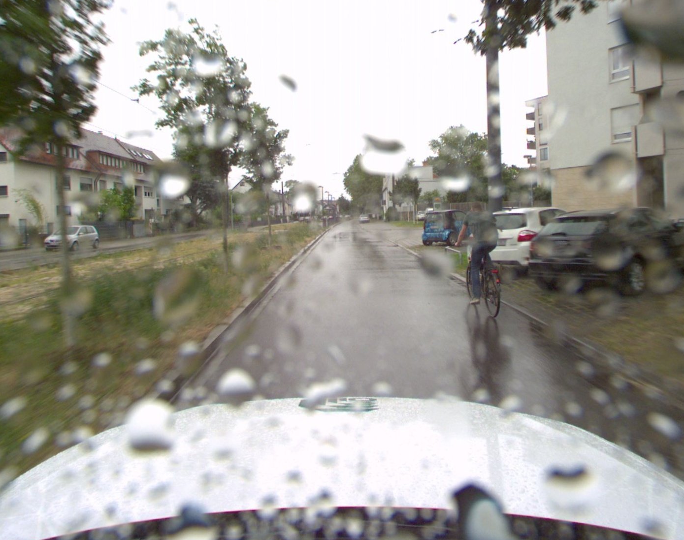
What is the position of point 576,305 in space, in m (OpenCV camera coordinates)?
(3.61, 0.51, 7.57)

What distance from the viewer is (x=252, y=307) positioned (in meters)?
8.05

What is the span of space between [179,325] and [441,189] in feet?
249

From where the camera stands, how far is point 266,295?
902cm

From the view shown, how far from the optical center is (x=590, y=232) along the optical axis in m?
8.01

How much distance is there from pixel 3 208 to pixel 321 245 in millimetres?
27438

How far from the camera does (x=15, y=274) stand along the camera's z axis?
580 inches

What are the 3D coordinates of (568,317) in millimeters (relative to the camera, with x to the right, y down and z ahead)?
(3130, 624, 6838)

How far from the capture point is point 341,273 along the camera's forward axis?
1204 cm

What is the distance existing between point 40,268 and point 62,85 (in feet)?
48.5

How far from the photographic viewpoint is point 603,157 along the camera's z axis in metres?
21.3

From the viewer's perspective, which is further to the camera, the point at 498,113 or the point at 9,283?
the point at 498,113

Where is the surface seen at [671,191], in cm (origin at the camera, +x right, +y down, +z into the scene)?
(1264, -304, 1845)

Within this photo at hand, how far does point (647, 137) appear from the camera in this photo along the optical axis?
61.3 feet

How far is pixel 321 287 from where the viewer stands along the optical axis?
10.0 meters

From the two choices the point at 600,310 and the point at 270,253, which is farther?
the point at 270,253

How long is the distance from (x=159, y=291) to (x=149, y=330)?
5.30ft

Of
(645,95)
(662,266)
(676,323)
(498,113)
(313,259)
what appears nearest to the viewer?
(676,323)

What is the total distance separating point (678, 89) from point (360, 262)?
14.2 metres

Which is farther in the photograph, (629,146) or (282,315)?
(629,146)

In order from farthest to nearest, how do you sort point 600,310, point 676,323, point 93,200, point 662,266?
point 93,200 → point 662,266 → point 600,310 → point 676,323

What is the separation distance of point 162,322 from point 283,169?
1257 centimetres

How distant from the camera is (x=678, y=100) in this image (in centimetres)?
1795
